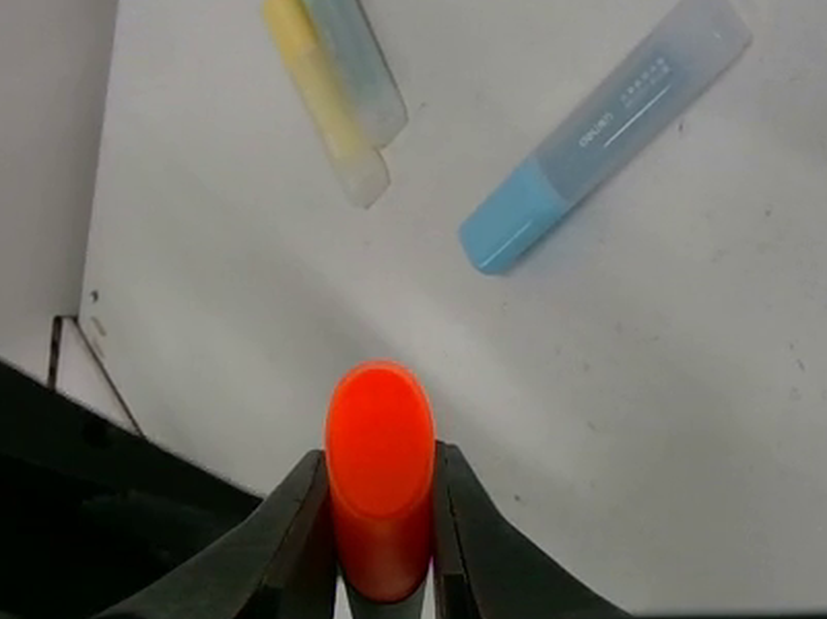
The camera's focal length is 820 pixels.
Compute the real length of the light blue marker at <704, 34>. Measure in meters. 0.115 m
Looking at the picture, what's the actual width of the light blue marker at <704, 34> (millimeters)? 23 mm
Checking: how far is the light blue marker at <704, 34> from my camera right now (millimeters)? 234 mm
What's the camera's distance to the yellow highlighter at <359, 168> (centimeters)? 35.1 cm
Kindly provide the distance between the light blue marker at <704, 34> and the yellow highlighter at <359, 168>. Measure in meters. 0.159 m
